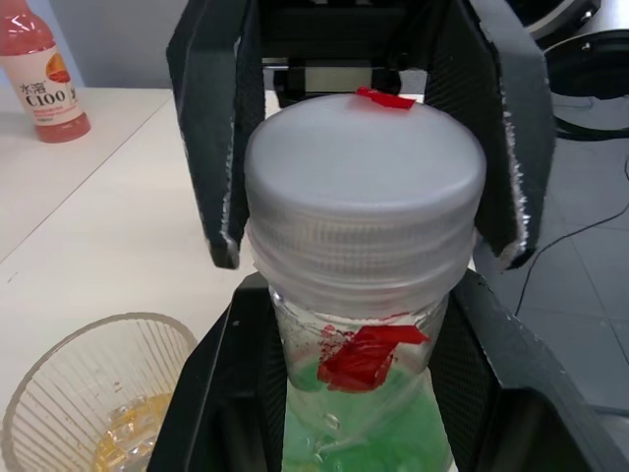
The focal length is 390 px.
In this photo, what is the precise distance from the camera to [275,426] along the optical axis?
63 mm

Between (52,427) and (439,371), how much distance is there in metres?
0.155

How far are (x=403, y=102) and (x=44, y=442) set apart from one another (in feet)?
0.562

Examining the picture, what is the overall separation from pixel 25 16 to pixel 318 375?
0.547m

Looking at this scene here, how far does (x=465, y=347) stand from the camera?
6.3 centimetres

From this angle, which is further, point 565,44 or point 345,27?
point 565,44

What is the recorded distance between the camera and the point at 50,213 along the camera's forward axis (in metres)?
0.379

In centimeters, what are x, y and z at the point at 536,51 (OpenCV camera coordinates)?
(3.6, -3.0, 6.2)

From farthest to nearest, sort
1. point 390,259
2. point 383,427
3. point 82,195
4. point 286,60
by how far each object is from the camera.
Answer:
point 82,195
point 286,60
point 383,427
point 390,259

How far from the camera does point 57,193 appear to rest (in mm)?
403

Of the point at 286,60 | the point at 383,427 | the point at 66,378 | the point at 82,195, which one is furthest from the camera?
the point at 82,195

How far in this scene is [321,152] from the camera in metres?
0.056

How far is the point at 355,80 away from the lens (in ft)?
0.357

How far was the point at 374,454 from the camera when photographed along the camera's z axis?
0.089m

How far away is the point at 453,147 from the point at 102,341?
168mm

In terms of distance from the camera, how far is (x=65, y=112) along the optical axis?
1.557 ft

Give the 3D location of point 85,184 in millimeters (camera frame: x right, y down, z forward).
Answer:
(-248, -55, 415)

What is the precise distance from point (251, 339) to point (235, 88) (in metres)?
0.040

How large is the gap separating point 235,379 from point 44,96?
53.5cm

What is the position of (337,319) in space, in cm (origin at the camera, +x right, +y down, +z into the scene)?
(0.3, 1.2, 5.7)

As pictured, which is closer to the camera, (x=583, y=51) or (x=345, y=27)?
(x=345, y=27)

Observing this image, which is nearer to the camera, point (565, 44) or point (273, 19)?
point (273, 19)

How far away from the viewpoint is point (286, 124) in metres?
0.060
